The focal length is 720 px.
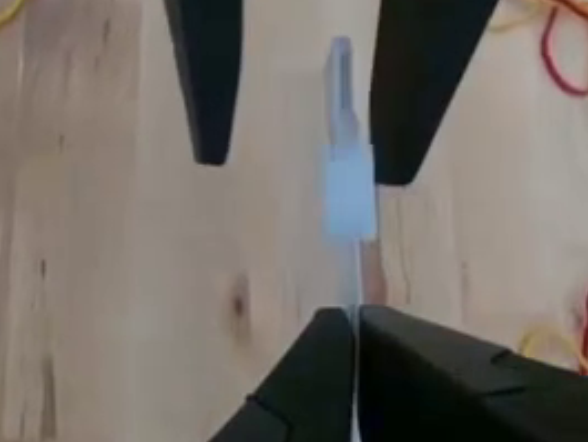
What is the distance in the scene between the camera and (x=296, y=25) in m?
0.308

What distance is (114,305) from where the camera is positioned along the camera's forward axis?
262 mm

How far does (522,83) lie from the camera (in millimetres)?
337

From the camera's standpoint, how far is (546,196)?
0.328 meters

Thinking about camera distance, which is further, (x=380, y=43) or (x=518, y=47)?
(x=518, y=47)

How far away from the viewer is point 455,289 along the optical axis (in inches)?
12.01

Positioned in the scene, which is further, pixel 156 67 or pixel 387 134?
pixel 156 67

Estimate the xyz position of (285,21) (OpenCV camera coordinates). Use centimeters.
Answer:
(-0.4, -8.6, 30.7)

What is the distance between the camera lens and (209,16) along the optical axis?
0.102m

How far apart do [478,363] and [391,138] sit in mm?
47

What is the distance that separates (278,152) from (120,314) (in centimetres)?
9.0

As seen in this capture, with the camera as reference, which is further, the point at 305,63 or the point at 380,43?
the point at 305,63

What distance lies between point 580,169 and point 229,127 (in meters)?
0.269

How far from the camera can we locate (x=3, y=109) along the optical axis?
0.264 meters

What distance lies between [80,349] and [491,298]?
169mm

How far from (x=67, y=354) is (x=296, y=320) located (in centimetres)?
8.6

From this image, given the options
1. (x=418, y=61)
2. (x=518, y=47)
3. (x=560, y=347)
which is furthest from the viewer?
(x=518, y=47)

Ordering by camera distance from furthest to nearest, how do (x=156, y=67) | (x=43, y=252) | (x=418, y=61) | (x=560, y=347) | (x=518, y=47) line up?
(x=518, y=47), (x=560, y=347), (x=156, y=67), (x=43, y=252), (x=418, y=61)

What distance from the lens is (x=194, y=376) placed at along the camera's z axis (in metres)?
0.266

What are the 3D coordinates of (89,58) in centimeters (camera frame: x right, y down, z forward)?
(-8.0, -6.3, 27.8)

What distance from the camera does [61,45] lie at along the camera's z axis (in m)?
0.276

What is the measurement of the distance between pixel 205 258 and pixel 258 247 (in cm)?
2.2

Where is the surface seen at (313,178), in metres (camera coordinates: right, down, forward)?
(0.008, -0.017, 0.296)
